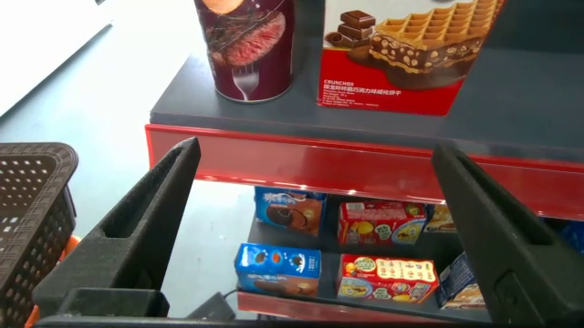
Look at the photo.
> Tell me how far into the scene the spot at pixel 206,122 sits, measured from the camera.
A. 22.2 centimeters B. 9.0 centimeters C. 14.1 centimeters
A
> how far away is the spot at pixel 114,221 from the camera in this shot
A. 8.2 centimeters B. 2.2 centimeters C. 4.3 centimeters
A
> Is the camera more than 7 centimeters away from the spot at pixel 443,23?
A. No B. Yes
B
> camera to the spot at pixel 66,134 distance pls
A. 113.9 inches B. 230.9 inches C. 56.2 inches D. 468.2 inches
C
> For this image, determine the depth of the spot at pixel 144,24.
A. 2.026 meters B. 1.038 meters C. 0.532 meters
A
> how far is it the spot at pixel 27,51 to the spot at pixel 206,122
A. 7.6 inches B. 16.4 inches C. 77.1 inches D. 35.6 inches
C
